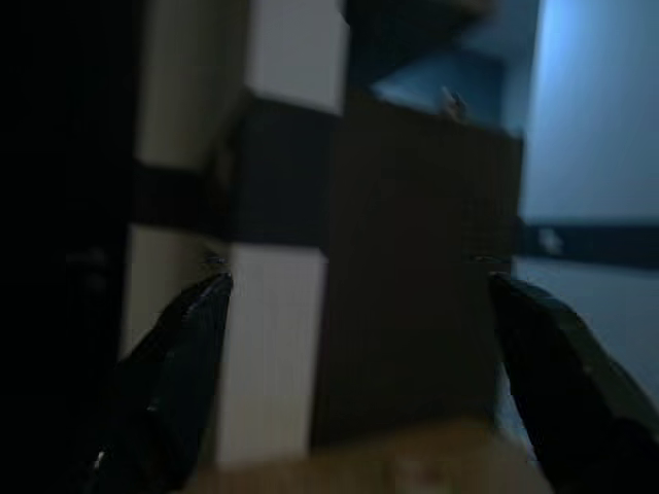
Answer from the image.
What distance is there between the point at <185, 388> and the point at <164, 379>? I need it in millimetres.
approx. 8 millimetres
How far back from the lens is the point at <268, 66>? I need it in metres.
approx. 0.592 metres
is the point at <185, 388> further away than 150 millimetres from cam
no
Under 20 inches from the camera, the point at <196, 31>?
no
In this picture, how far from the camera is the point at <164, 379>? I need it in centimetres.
approx. 7.2 centimetres
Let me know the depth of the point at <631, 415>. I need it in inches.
approx. 2.5 inches
